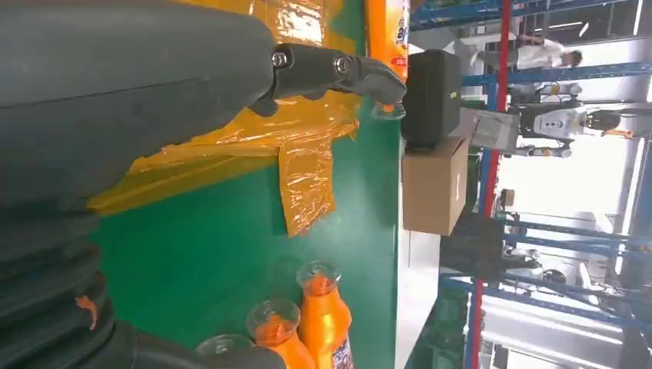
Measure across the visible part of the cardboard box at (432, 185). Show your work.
Physical size: about 21.2 cm
Endpoints: (430, 233), (435, 148)
Size in the image = sqrt((435 - 430)^2 + (233 - 148)^2) = 85 px
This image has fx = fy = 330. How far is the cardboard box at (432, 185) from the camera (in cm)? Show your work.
Depth = focal length * physical size / size in the image = 330 * 21.2 / 85 = 82.3 cm
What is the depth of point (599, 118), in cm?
250.8
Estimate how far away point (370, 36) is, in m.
0.59
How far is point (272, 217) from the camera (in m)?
0.41
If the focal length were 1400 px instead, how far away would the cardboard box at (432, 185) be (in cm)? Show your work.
Depth = focal length * physical size / size in the image = 1400 * 21.2 / 85 = 349.2 cm
